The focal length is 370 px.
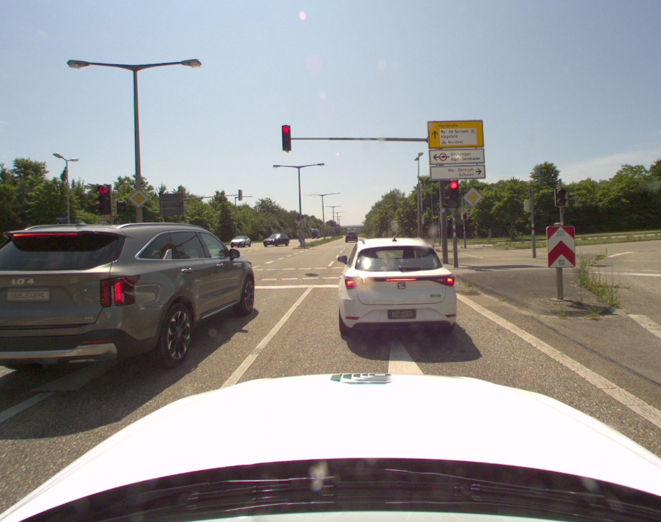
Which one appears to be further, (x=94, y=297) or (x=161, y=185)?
(x=161, y=185)

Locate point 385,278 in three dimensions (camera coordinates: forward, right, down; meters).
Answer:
(4.91, 0.74, 0.22)

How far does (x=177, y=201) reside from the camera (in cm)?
4158

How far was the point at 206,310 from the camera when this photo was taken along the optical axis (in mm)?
5562

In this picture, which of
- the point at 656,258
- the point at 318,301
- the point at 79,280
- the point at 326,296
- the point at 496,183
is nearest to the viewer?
the point at 79,280

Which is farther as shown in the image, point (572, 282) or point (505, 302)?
point (572, 282)

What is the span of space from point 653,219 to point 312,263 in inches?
2328

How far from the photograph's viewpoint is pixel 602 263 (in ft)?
48.4

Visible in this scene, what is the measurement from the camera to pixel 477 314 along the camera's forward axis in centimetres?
643

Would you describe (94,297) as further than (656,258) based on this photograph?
No

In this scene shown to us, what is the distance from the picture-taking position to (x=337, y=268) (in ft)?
53.3

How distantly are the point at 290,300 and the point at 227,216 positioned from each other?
7060cm

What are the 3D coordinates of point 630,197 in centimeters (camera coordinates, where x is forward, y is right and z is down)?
(5419, 4673, -972)

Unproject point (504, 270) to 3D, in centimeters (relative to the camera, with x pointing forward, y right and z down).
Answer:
(1269, 613, 30)

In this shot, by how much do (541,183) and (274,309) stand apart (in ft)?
188

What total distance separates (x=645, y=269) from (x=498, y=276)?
6.21 meters

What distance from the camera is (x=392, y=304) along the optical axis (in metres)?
4.82

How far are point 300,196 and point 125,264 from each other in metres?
37.4

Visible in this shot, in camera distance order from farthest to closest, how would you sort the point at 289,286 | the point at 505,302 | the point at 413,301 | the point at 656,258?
the point at 656,258 > the point at 289,286 > the point at 505,302 > the point at 413,301

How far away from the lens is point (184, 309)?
4.82 meters

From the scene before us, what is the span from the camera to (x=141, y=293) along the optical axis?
4035mm

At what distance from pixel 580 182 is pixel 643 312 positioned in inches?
2365

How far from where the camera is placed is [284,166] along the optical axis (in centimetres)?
4050
